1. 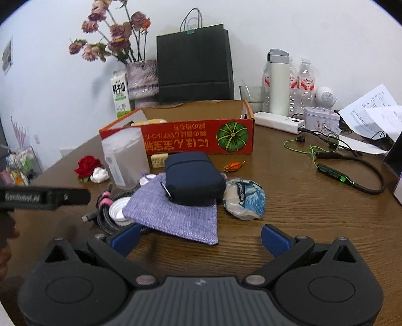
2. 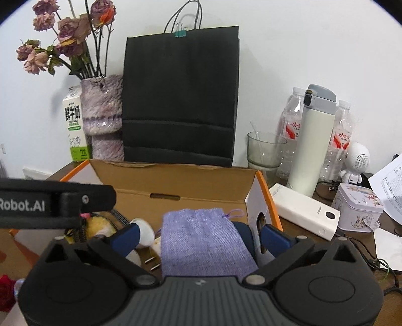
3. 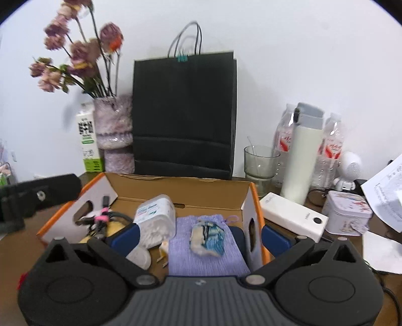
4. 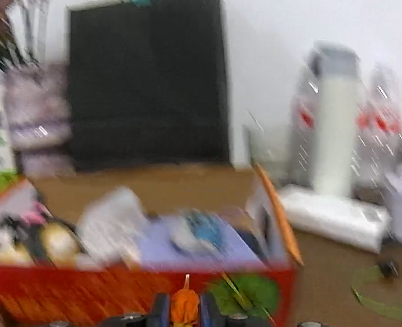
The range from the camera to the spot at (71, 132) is 53.7cm.
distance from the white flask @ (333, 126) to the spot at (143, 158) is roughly 29.0cm
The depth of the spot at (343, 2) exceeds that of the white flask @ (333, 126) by 7.9cm.
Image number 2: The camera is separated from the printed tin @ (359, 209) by 24.6cm.
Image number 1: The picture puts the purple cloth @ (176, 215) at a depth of 19.7cm.
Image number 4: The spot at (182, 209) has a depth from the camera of 45.1cm.
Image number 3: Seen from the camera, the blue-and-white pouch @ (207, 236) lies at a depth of 24.9cm.
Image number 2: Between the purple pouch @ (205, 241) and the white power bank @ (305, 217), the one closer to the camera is the purple pouch.
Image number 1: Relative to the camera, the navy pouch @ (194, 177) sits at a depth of 22.0cm.
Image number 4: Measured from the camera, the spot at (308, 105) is 52.3cm away.
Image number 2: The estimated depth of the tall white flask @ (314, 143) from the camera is 29.2cm.
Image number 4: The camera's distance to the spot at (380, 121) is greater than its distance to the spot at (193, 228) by 20.2cm.
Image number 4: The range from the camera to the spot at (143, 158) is 52.8cm.
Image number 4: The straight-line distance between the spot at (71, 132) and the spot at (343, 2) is 52.4cm.
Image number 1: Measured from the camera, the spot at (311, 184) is 25.5cm away.
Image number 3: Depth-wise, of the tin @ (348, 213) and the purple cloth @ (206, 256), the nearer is the purple cloth.
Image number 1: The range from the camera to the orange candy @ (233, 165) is 29.9cm.
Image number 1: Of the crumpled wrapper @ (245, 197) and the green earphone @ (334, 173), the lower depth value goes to the crumpled wrapper.
